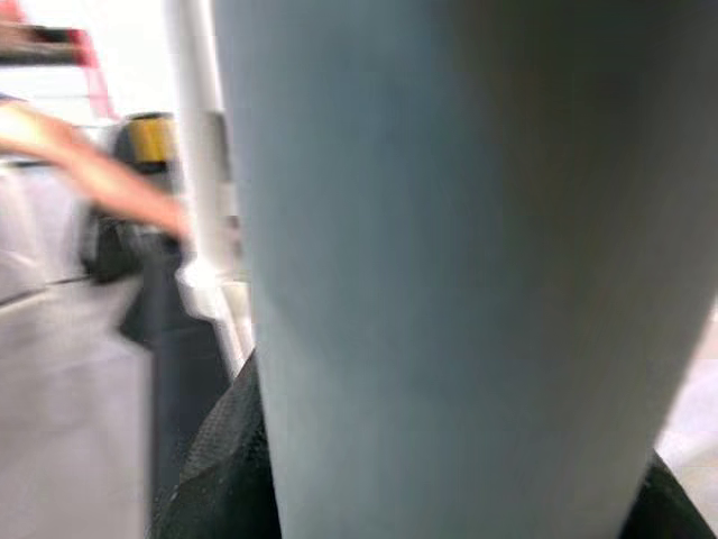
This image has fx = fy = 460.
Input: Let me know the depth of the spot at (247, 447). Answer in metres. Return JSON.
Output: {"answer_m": 0.065}
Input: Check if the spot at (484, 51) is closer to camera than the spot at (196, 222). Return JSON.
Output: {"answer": true}
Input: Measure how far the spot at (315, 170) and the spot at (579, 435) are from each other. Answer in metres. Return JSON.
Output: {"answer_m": 0.046}
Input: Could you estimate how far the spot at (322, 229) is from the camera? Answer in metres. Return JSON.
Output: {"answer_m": 0.049}
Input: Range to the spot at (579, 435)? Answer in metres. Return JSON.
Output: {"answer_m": 0.056}
